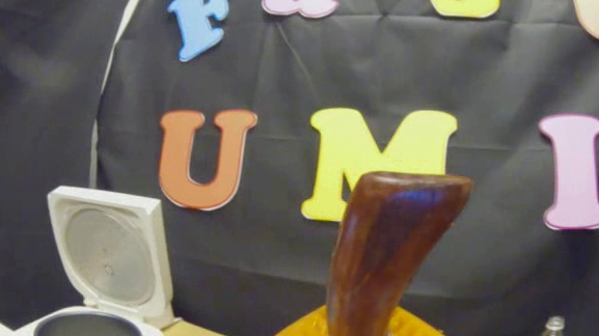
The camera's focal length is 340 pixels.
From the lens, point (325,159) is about 84.0 centimeters away.
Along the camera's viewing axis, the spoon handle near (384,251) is 7.8 centimeters out.
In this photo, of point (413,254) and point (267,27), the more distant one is point (267,27).
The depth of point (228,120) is 91.3 centimeters.
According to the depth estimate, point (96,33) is 86.1 centimeters from the camera.
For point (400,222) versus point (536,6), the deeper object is point (536,6).
